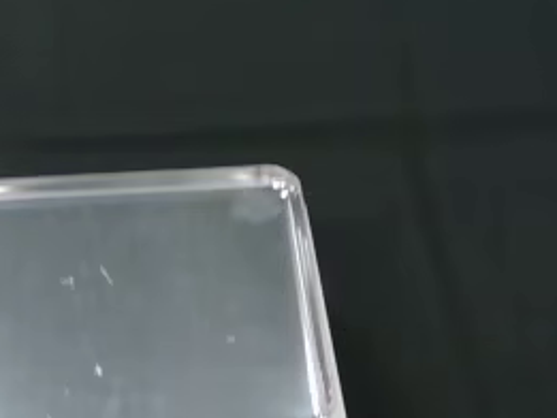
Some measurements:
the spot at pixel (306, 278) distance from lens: 0.56 m
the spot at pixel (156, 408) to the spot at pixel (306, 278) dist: 0.09 m
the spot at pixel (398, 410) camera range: 0.59 m
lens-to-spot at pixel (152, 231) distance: 0.58 m
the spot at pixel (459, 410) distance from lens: 0.59 m
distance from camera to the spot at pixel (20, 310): 0.54 m
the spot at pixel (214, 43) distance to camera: 0.81 m
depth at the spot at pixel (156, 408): 0.51 m
